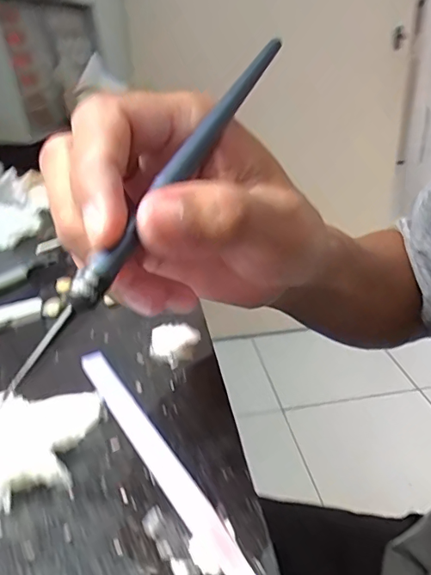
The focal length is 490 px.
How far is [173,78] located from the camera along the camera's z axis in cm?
124.7

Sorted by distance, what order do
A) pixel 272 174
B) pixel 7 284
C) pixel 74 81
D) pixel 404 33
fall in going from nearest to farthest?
pixel 272 174
pixel 7 284
pixel 74 81
pixel 404 33

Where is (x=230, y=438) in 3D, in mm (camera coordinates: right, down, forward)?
(6, 56, 178)

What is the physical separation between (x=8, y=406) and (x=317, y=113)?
123.1 centimetres

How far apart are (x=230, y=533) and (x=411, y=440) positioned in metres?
1.371

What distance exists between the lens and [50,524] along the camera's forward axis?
150 mm

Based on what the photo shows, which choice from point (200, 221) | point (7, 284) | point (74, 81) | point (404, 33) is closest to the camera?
point (200, 221)

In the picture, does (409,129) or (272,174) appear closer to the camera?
(272,174)

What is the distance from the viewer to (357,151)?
1399mm

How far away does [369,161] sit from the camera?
1427 millimetres

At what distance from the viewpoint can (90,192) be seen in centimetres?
13.7

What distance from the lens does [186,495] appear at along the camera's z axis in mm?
156

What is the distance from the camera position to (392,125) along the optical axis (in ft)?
4.645

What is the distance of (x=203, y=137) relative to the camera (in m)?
0.164

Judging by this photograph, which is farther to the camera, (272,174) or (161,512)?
(272,174)

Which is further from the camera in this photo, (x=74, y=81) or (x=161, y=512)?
(x=74, y=81)

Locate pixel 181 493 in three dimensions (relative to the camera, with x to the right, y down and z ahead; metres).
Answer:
(-0.011, 0.067, 0.157)

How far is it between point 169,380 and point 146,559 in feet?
0.281

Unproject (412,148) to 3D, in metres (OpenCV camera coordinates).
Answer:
(0.586, -0.413, 1.468)

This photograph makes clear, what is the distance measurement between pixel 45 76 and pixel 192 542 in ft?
2.524

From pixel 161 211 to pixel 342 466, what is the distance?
4.418ft

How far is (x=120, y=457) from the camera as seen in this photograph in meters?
0.174

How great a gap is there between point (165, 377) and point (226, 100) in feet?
0.379
